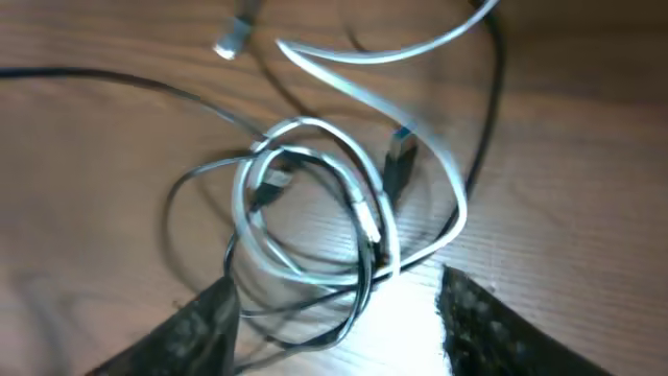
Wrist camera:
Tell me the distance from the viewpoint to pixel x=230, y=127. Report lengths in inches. 9.4
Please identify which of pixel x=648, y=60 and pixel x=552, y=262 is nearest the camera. pixel x=648, y=60
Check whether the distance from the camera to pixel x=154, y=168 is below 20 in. Yes.
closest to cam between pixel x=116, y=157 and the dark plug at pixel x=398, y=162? dark plug at pixel x=398, y=162
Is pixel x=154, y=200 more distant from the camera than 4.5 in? Yes.
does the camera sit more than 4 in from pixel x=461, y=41 Yes.
